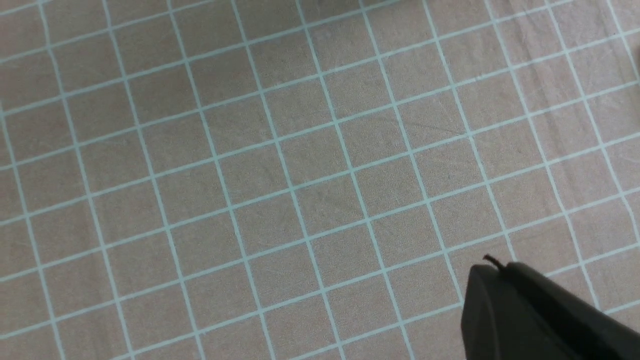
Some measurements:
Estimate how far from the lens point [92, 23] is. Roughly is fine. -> Approx. 36 cm
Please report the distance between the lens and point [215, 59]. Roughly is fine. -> Approx. 36 cm
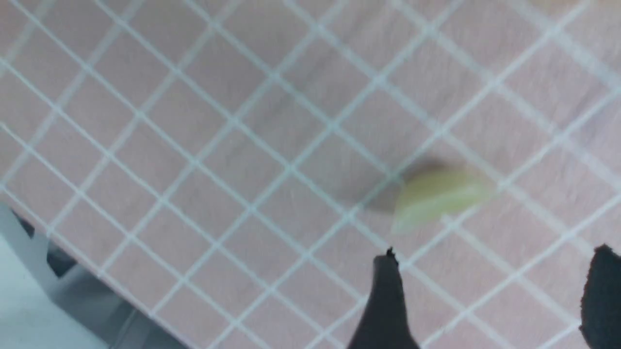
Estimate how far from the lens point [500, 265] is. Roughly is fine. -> Approx. 27 cm
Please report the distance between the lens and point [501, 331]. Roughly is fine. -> Approx. 28 cm
